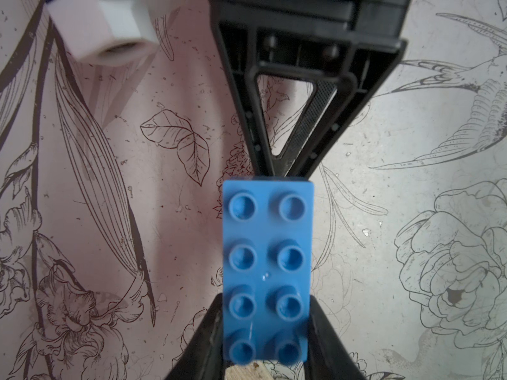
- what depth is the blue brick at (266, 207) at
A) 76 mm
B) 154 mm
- A)
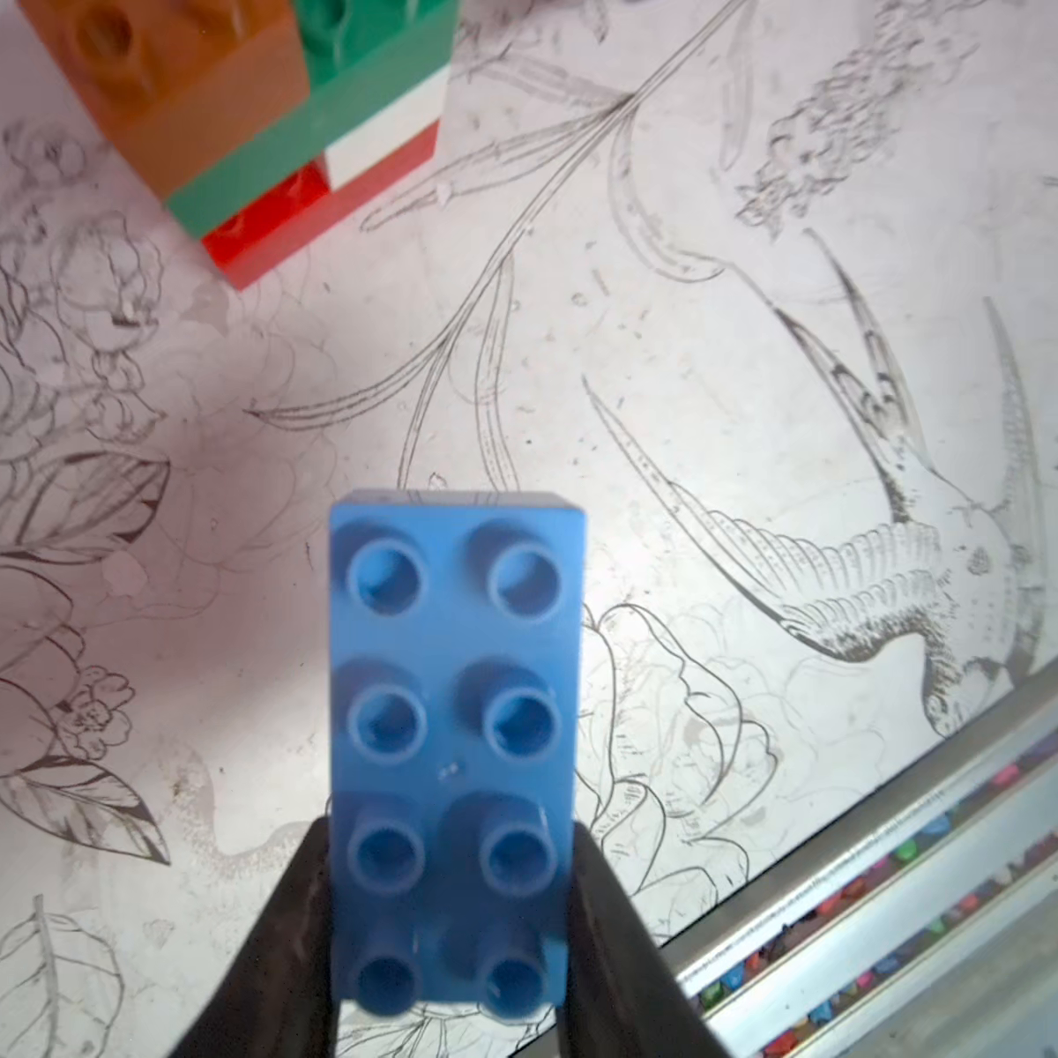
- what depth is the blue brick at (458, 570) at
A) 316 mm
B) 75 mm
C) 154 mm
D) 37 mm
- B)
